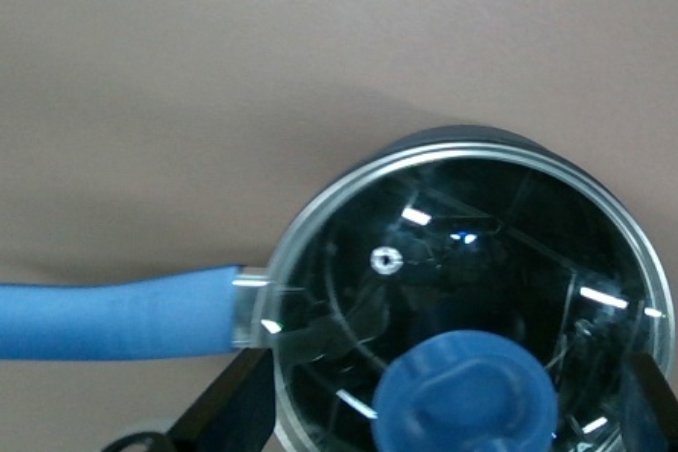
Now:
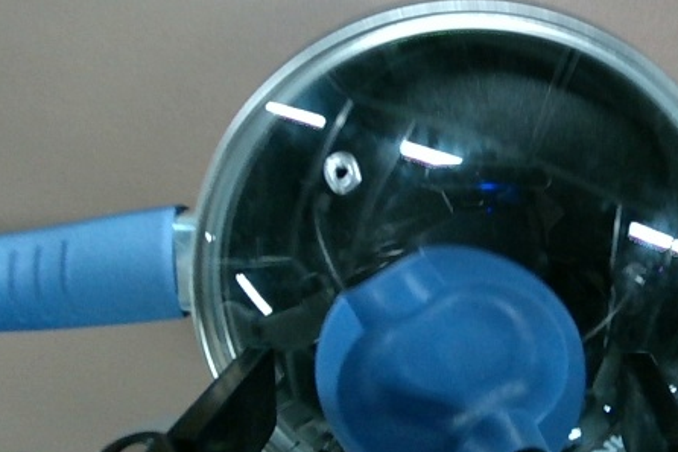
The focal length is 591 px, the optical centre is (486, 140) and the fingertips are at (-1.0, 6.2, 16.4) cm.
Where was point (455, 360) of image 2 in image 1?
[467, 404]
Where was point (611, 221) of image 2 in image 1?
[566, 286]
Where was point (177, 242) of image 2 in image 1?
[239, 294]
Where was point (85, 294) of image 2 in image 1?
[167, 333]
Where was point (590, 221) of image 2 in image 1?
[551, 285]
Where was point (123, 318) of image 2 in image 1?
[193, 352]
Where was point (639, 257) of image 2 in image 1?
[586, 316]
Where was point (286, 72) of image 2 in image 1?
[343, 182]
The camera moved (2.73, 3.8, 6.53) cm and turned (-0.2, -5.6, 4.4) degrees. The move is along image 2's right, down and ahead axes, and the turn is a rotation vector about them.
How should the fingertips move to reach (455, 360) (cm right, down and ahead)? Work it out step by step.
Match in image 1: (467, 404)
Lens distortion: small
Without the rotation = (467, 404) rotated by (0.2, 5.6, -4.4) degrees = (545, 401)
Parallax in x = 545 - 455 = 90 px
Pixels from centre = 545 - 486 = 59 px
Depth = (focal length * move right - pixels from centre * move ahead) / parallax = (591 * 2.73 - 59 * 6.53) / 90 = (1613.43 - 385.27) / 90 = 1228.16 / 90 = 13.6 cm
Right of the camera = (x - centre x) * depth / focal length = (455 - 486) * 13.6 / 591 = -0.7 cm
Down from the camera = (y - centre y) * depth / focal length = (360 - 140) * 13.6 / 591 = 5.1 cm
Offset = (right, down, depth) - fingertips = (-0.7, 5.1, 13.6) - (-1.0, 6.2, 16.4) = (0.3, -1.1, -2.8) cm
Between the fingers? maybe
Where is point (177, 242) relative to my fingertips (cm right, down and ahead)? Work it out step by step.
Match in image 1: (239, 294)
Lens distortion: small
Without the rotation = (239, 294) rotated by (0.2, 5.6, -4.4) degrees = (316, 302)
Parallax in x = 316 - 177 = 139 px
Pixels from centre = 316 - 486 = -170 px
Depth = (focal length * move right - pixels from centre * move ahead) / parallax = (591 * 2.73 - (-170) * 6.53) / 139 = (1613.43 - (-1110.1)) / 139 = 2723.53 / 139 = 19.6 cm
Right of the camera: about -10.4 cm
Down from the camera: about 3.4 cm
Offset = (right, down, depth) - fingertips = (-10.4, 3.4, 19.6) - (-1.0, 6.2, 16.4) = (-9.4, -2.8, 3.2) cm
Between the fingers? no
